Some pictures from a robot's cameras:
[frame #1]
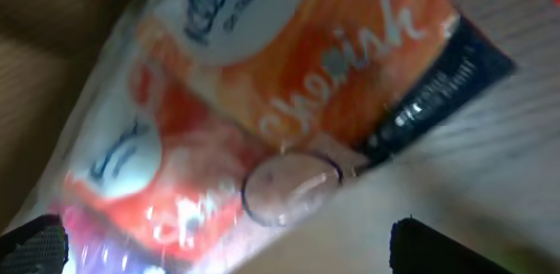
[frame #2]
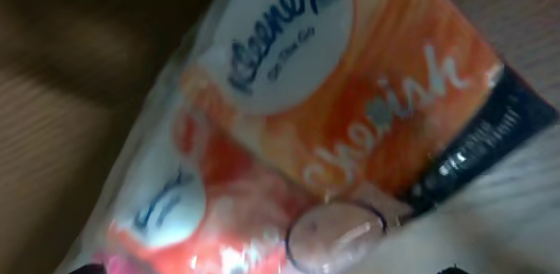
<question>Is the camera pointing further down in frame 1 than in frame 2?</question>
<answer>Yes.</answer>
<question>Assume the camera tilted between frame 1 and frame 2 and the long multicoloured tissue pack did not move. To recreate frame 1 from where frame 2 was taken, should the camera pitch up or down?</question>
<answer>Down.</answer>
